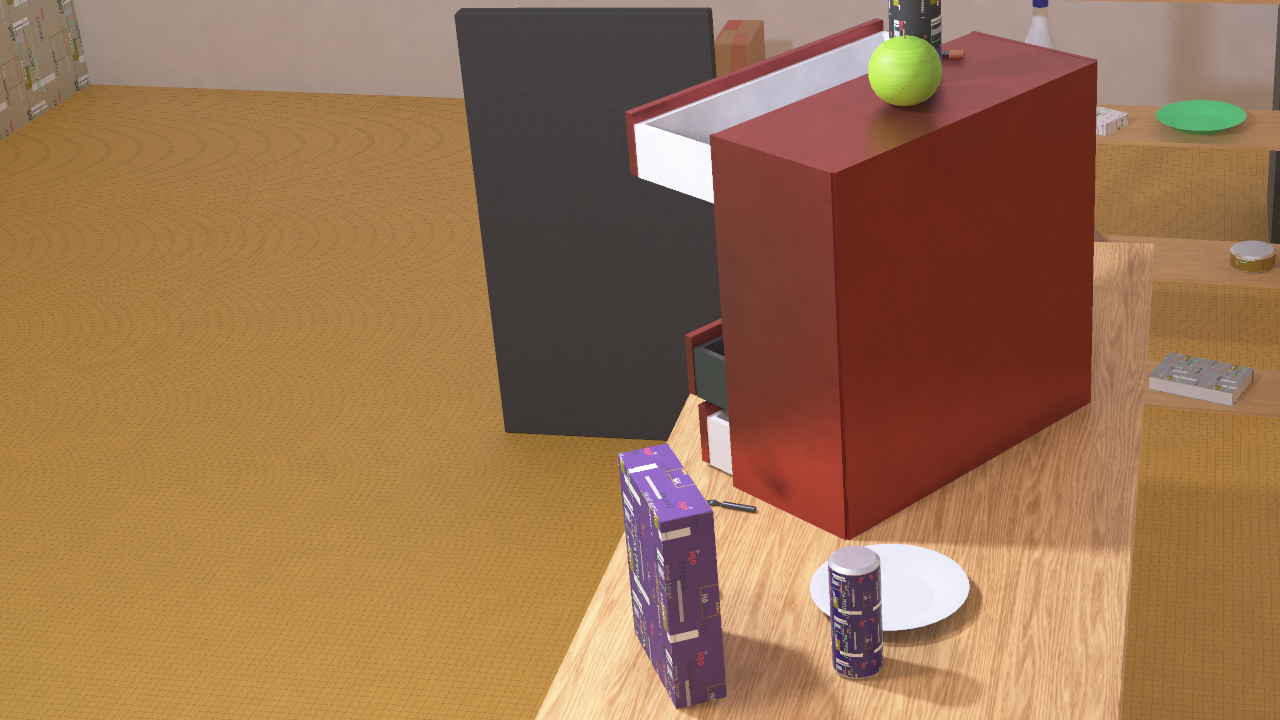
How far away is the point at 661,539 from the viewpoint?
2.04m

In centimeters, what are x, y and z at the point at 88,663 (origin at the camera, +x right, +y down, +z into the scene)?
(-95.6, 52.6, 362.4)

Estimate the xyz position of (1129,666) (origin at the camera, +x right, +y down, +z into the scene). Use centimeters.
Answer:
(79.1, 49.5, 337.8)

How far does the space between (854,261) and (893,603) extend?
0.37m

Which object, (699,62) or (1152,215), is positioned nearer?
(699,62)

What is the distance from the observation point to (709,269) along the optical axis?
3.98m

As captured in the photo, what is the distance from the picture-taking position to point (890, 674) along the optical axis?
2.16 meters

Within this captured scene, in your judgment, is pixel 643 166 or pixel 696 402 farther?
pixel 696 402

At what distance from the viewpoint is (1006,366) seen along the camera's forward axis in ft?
8.21

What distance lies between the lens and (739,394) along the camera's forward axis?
2454 millimetres

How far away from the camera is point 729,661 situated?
220.2cm

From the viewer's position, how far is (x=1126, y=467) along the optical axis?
249.6 centimetres

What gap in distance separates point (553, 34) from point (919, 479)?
164.0 centimetres

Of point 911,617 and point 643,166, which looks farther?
point 643,166

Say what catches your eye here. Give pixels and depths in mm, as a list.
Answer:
- can (856, 612): 2114 mm

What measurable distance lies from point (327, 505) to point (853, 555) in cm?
210.2

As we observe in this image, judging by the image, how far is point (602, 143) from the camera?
3.91 meters

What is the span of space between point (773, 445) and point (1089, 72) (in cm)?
57.1
